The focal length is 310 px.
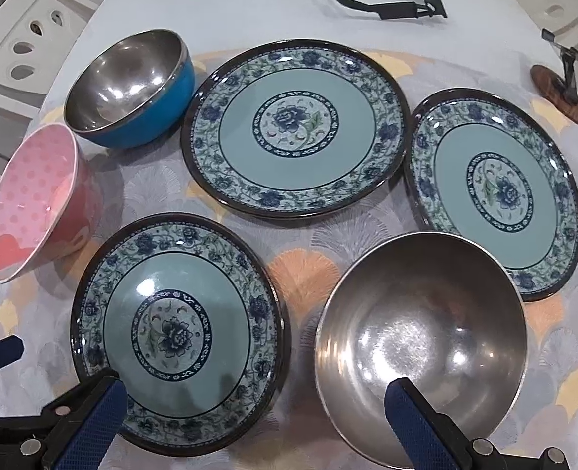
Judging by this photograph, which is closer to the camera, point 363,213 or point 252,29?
point 363,213

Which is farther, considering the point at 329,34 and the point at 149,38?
the point at 329,34

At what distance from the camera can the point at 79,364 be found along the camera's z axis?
0.692ft

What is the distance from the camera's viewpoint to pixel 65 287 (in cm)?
26.9

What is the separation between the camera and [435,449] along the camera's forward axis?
6.3cm

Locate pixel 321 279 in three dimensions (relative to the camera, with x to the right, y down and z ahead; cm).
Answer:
(2.4, 3.2, 22.2)

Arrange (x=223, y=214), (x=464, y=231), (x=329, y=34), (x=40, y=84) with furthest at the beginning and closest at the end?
(x=40, y=84)
(x=329, y=34)
(x=223, y=214)
(x=464, y=231)

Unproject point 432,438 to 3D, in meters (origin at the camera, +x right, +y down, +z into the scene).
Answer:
(0.044, 0.055, 0.066)

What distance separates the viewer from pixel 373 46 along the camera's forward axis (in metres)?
0.322

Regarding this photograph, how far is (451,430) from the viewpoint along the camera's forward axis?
0.067m

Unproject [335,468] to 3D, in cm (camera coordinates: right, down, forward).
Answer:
(4.1, 16.9, 17.7)

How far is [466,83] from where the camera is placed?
0.279 metres

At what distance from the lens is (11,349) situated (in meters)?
0.129

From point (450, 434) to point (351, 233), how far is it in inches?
6.90

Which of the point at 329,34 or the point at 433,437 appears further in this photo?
the point at 329,34

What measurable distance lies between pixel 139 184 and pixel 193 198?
0.068 meters

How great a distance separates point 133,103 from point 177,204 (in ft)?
0.496

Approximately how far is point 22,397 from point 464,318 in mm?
514

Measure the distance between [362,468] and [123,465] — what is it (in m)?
0.227

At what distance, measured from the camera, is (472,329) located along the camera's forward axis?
18.3cm

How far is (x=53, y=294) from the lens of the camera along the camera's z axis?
10.68 inches

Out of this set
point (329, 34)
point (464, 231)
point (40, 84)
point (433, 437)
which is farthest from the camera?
point (40, 84)

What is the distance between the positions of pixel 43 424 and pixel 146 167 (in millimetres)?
262
